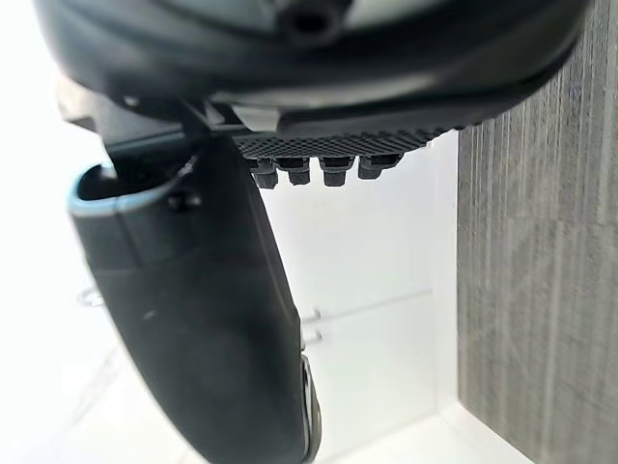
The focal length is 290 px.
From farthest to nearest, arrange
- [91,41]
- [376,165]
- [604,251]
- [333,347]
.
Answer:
[333,347] → [604,251] → [376,165] → [91,41]

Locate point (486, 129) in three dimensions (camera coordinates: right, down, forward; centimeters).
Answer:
(43.2, -27.3, 72.6)

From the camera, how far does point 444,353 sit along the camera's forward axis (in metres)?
0.94

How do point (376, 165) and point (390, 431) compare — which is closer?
point (376, 165)

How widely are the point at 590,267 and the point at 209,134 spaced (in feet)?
2.53

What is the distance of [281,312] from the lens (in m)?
0.07

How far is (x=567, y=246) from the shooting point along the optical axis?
605 mm

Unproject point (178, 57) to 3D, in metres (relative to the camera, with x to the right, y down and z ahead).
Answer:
(-0.022, -0.029, 0.046)

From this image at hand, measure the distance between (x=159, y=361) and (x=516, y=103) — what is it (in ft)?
0.30

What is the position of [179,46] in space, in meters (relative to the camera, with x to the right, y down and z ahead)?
(-0.021, -0.030, 0.045)

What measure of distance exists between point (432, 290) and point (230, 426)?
35.52 inches

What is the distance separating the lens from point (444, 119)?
6.5cm

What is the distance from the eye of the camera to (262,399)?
6.5 cm

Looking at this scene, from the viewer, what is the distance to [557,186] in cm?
60.3

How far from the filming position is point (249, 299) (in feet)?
0.20

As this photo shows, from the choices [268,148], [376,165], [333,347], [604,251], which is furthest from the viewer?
[333,347]

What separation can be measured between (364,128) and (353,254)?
69.0cm

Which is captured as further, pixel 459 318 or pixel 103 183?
pixel 459 318

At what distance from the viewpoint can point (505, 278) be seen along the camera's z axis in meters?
0.74

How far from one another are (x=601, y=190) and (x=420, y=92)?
0.71 m

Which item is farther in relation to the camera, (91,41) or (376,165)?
(376,165)

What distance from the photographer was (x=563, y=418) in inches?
25.80

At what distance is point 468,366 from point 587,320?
0.39 m
